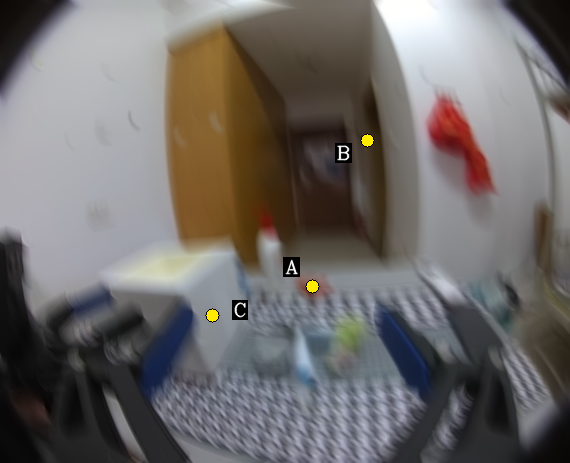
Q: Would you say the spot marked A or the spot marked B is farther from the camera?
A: the spot marked B
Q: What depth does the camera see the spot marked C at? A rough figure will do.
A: 285 millimetres
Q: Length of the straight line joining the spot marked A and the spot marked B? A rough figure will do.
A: 2847 millimetres
